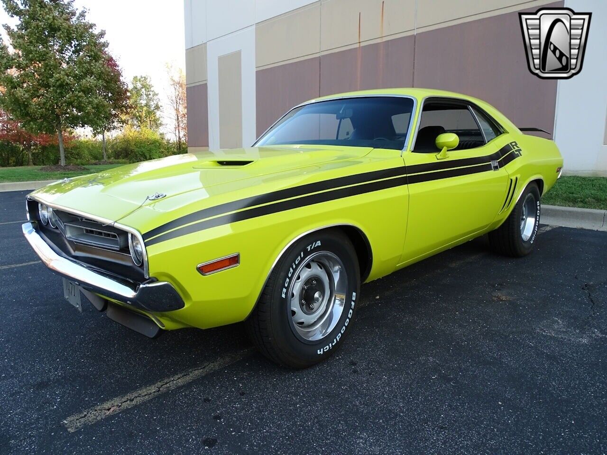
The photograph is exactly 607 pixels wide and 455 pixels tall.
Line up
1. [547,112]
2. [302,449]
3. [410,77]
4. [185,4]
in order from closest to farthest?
[302,449] < [547,112] < [410,77] < [185,4]

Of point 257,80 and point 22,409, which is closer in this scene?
point 22,409

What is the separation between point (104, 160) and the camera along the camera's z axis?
82.4 feet

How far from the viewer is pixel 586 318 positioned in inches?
123

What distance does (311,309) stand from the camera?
2.52 m

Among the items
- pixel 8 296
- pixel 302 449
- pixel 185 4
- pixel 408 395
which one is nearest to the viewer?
pixel 302 449

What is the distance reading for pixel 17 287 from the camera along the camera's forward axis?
3.87 metres

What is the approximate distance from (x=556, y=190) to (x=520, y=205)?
359cm

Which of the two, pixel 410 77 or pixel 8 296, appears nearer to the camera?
pixel 8 296

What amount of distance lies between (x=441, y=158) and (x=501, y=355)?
4.53 feet

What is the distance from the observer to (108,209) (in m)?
2.11

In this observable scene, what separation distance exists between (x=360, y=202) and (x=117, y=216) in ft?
4.22

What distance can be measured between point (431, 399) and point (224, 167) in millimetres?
1681

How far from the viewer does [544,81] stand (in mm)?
8453

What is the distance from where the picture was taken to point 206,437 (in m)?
1.92

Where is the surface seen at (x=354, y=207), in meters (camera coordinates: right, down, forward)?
(0.28, -0.11, 2.52)

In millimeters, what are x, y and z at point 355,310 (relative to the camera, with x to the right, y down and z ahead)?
(312, 501, 2701)

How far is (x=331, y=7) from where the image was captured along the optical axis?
12.6 m

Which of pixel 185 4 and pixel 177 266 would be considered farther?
pixel 185 4

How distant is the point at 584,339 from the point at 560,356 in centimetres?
34

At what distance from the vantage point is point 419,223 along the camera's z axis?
3006 mm

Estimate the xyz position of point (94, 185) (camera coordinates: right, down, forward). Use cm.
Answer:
(-119, -24, 256)

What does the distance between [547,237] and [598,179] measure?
10.5ft
